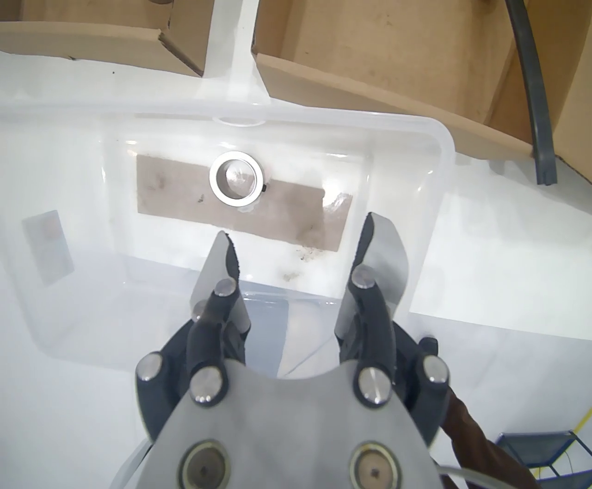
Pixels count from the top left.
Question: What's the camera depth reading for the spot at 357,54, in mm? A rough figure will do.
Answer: The camera is 181 mm from the spot at 357,54.

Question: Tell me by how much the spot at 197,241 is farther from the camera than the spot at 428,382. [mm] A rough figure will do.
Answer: It's 173 mm farther away.

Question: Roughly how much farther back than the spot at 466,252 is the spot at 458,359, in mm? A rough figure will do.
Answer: Close to 898 mm.

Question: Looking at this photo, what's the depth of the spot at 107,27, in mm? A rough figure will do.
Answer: It's roughly 122 mm from the lens.

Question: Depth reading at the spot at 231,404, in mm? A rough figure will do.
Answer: About 54 mm from the camera.

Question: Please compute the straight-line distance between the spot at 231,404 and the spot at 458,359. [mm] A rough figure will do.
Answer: 1532 mm

